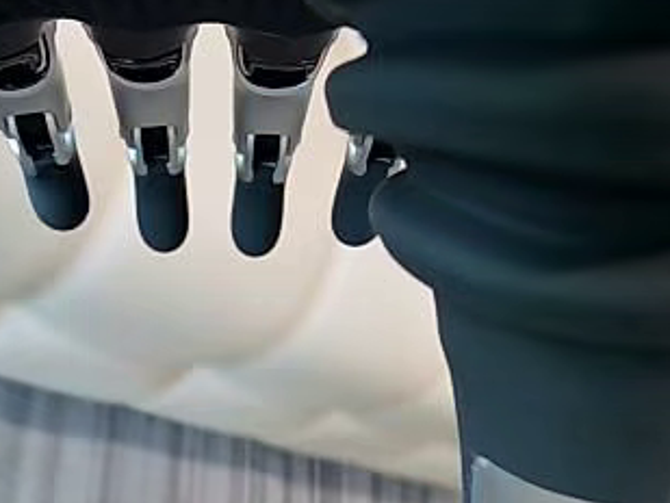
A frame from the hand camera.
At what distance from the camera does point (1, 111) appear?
About 14.2 cm
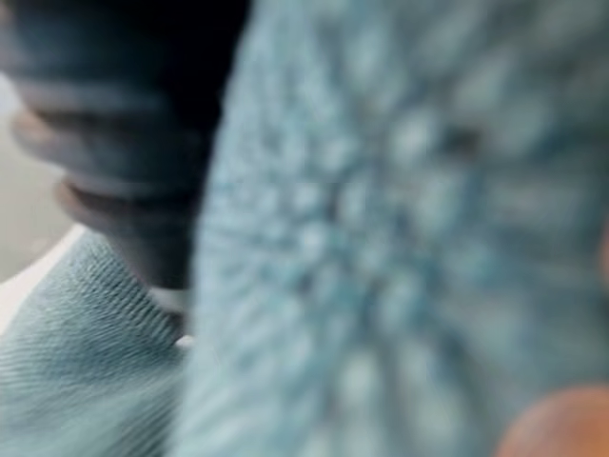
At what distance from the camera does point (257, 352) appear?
About 5.0 cm
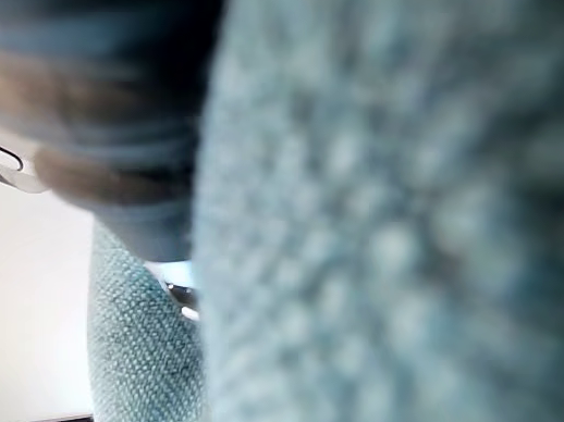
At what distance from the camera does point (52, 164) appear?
About 7.0 cm
